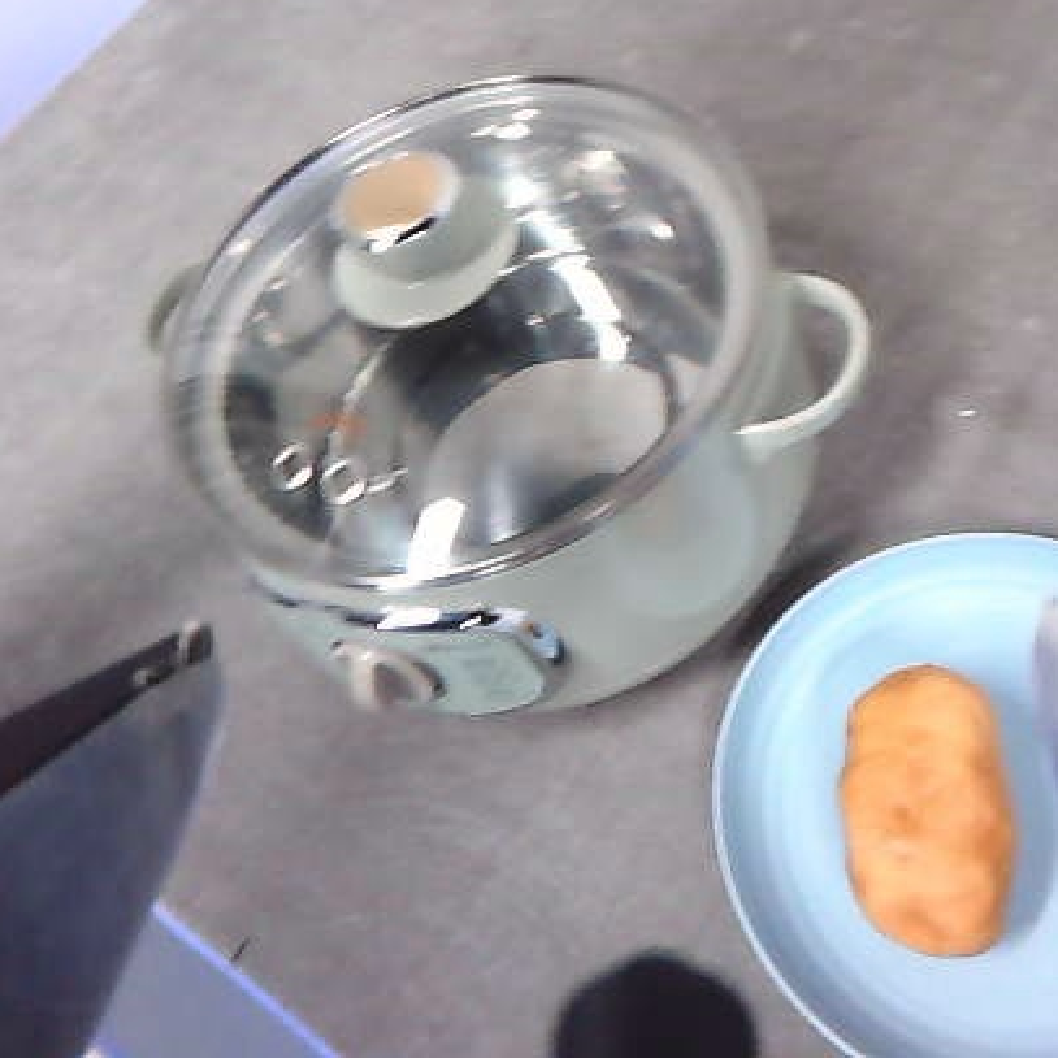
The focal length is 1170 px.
**Question:** If a short strip of tape had to go all the way around its width, which is it less likely to reach around, the orange-brown potato or the lid?
**Answer:** The lid.

**Question:** A case fits the orange-brown potato snugly. Would there be room to spare if the lid were put in it instead?
**Answer:** No.

**Question:** Dragging both straight at the camera, does the lid reach it before the orange-brown potato?
**Answer:** No.

**Question:** With scissors working down from the picture's top, which of the orange-brown potato or the lid do they reach first?
**Answer:** The lid.

**Question:** A curtain is lowered over the photo from its top edge. Which of the lid or the orange-brown potato gets covered first?
**Answer:** The lid.

**Question:** Of the two ends of the x-interval covering the orange-brown potato and the lid, which, right or left, is set by the orange-brown potato?
**Answer:** Right.

